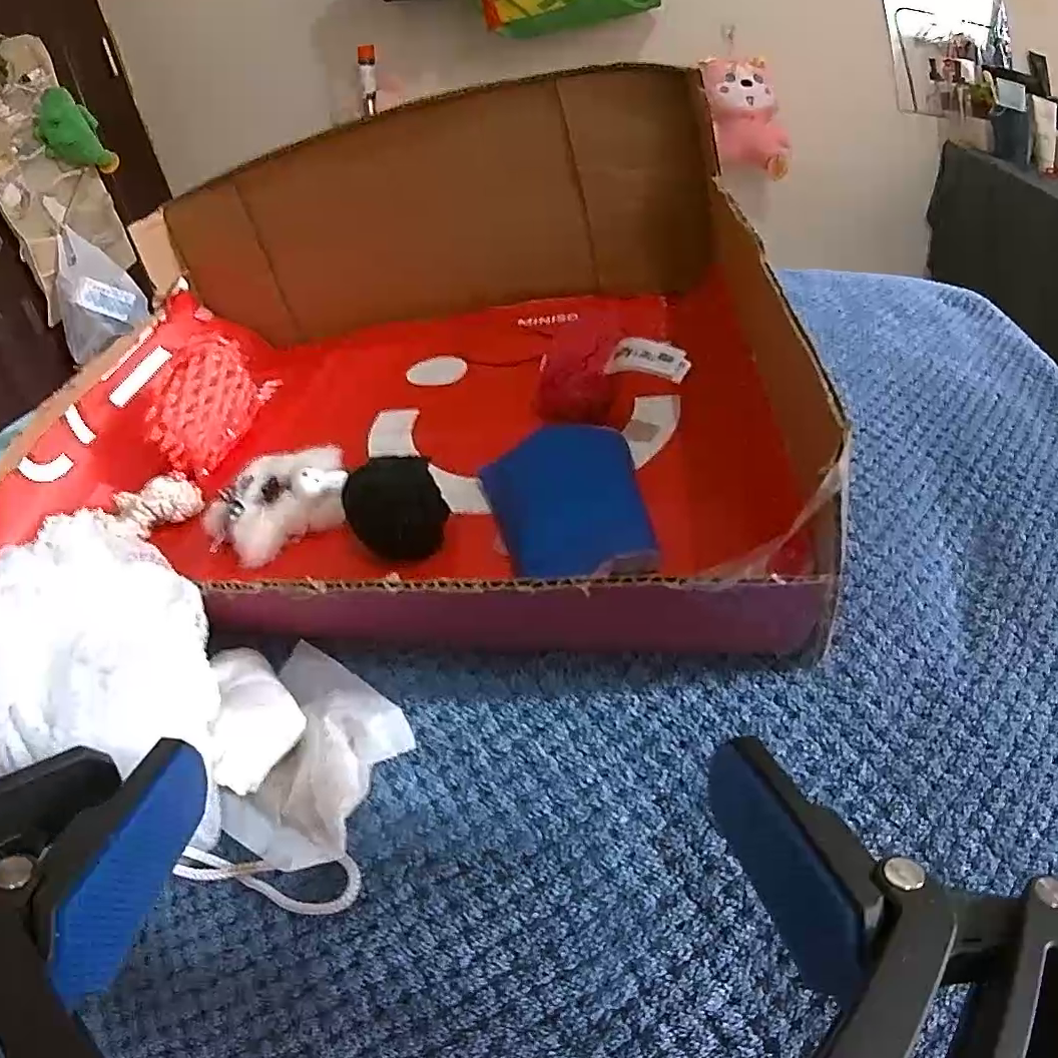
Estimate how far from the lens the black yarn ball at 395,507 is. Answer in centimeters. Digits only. 19
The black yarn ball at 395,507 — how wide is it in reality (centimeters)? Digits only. 3
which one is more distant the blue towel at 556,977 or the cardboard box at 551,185 cardboard box
